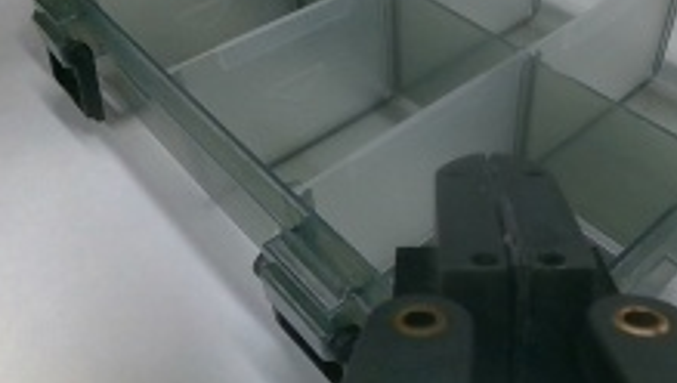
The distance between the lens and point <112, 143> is 200mm.
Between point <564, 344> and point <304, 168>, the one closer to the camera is point <564, 344>.
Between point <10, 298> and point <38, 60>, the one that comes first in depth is point <10, 298>.
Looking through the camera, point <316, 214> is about 115mm away.
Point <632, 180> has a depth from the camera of 135mm.
